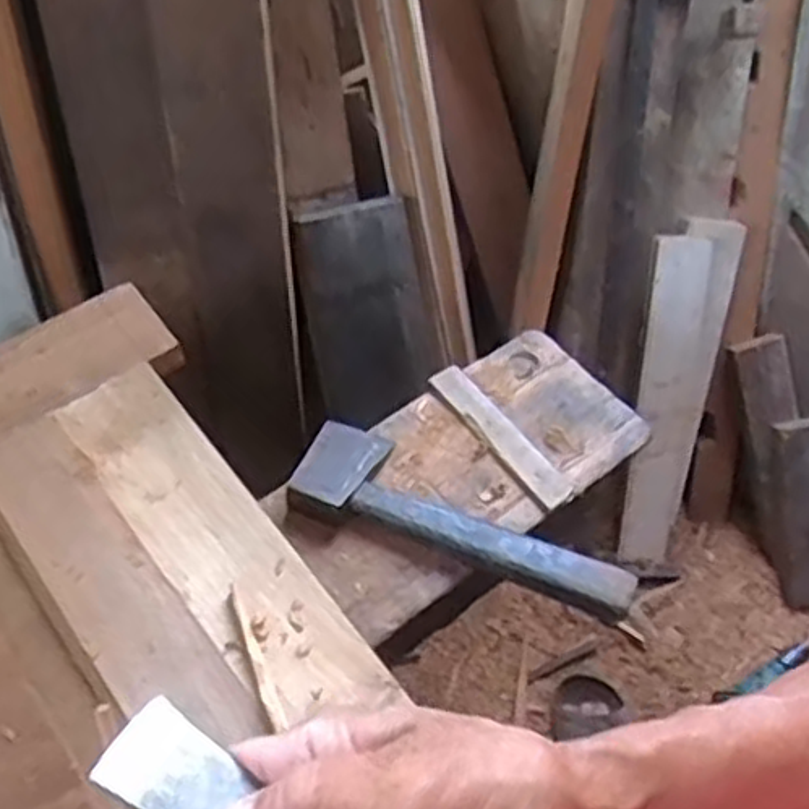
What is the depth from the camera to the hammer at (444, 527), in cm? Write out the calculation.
Opposite edges: (301, 462), (640, 584)
Real span across the view ~ 33.8 cm
Span in pixels = sqrt((640 - 301)**2 + (584 - 462)**2) = 360 px
Focal length ~ 960 px
Depth = focal length * real span / span in pixels = 960 * 33.8 / 360 = 90.1 cm
